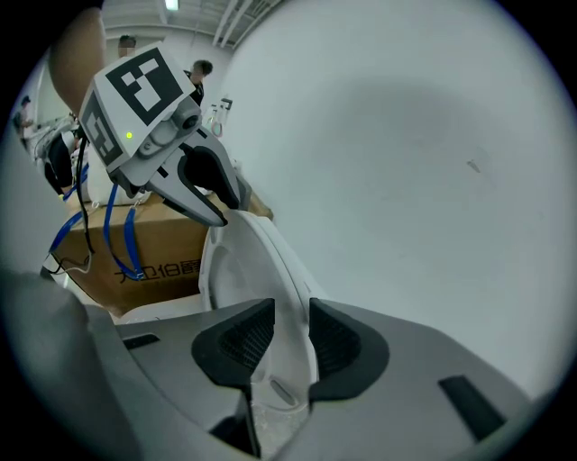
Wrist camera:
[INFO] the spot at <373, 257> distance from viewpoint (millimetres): 258
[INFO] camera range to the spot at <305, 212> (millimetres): 398
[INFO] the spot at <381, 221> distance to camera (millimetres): 243
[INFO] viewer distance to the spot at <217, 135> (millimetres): 555
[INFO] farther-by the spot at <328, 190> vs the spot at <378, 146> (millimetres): 104
